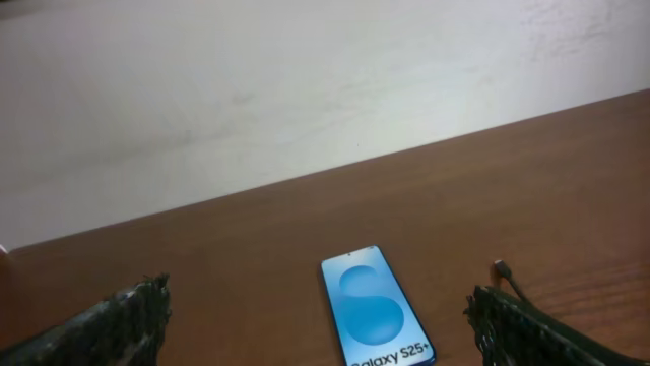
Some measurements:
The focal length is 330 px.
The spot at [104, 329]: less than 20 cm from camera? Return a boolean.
True

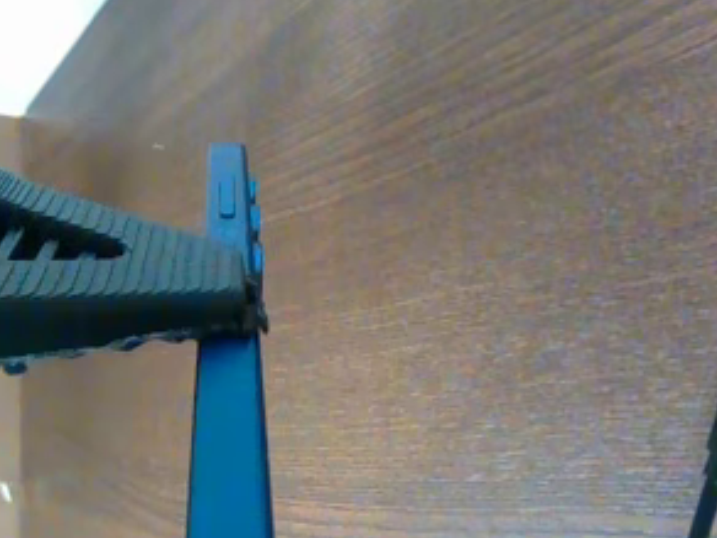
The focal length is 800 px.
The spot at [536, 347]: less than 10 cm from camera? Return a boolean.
False

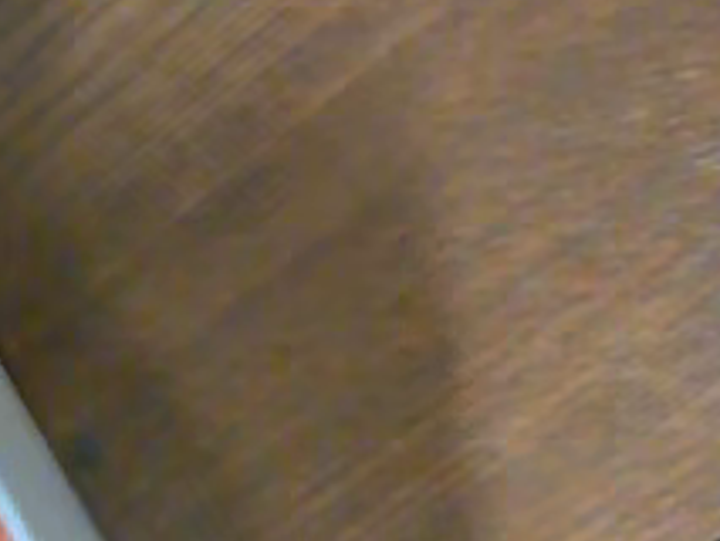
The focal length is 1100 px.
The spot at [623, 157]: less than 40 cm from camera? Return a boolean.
True

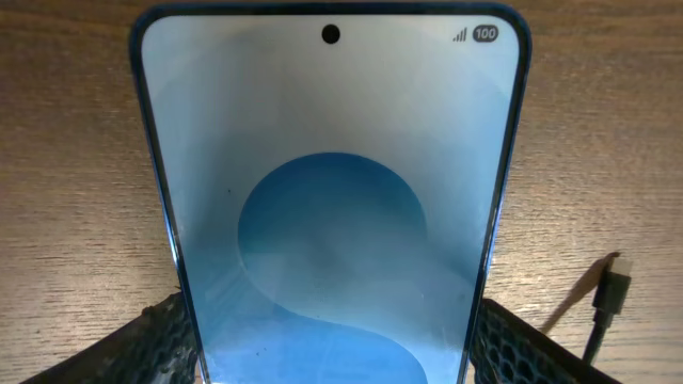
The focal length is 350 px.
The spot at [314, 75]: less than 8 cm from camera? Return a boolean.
True

